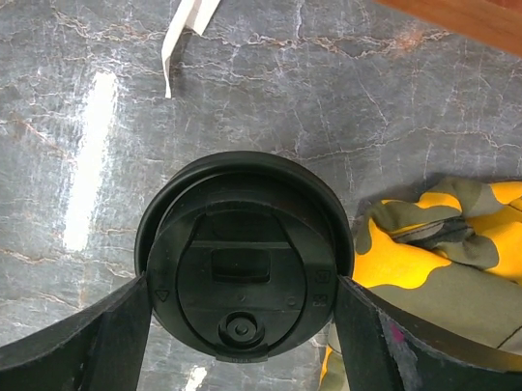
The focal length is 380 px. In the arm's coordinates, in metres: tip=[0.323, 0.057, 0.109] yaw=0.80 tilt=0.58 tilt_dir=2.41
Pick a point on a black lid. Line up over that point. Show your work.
Black lid: at (245, 266)
Spot straight below the gripper: (241, 285)
Gap right in the picture ≈ 0.001 m
Gap up in the picture ≈ 0.012 m
Picture right, in the arm's axes = (cos(yaw), sin(yaw)) = (cos(0.80), sin(0.80)) = (0.697, 0.717)
Picture up, in the arm's axes = (-sin(yaw), cos(yaw)) = (-0.717, 0.697)
Move = gap right × picture right + gap up × picture up = 0.001 × (0.697, 0.717) + 0.012 × (-0.717, 0.697) = (-0.008, 0.009) m
Goal = tip + move = (0.323, 0.057) + (-0.008, 0.009) = (0.315, 0.066) m
Distance to move = √((-0.008)² + 0.009²) = 0.012 m
Lined up before the move (within 0.02 m)? 0.012 < 0.02, so yes
